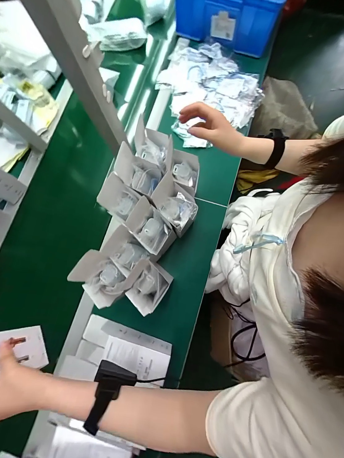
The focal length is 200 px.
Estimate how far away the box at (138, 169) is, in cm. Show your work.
Edges: (116, 157), (156, 186)
Physical span: about 11.8 cm
Apparent span = sqrt((156 - 116)^2 + (186 - 157)^2) = 49 px
Depth = focal length * physical span / apparent span = 200 * 11.8 / 49 = 48.2 cm
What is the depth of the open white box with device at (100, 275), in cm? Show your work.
Edges: (78, 260), (119, 297)
Physical span: about 11.5 cm
Apparent span = sqrt((119 - 78)^2 + (297 - 260)^2) = 55 px
Depth = focal length * physical span / apparent span = 200 * 11.5 / 55 = 41.8 cm
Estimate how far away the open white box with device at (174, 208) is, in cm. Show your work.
Edges: (159, 182), (191, 224)
Physical span: about 11.9 cm
Apparent span = sqrt((191 - 159)^2 + (224 - 182)^2) = 53 px
Depth = focal length * physical span / apparent span = 200 * 11.9 / 53 = 44.9 cm
